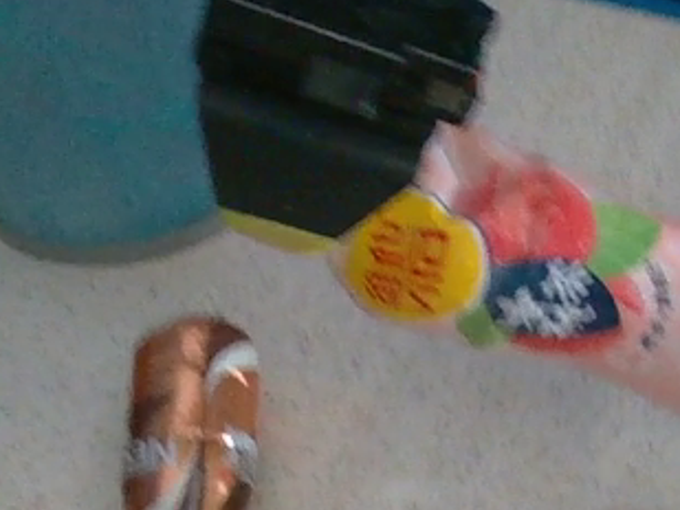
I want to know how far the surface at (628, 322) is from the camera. 26.6 centimeters.
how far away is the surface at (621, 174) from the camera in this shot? 53.7 centimeters.
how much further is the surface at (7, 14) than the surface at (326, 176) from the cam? 15.2 centimeters.
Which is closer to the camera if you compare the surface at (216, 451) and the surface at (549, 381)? The surface at (216, 451).
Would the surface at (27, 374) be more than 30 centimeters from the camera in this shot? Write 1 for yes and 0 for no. 1
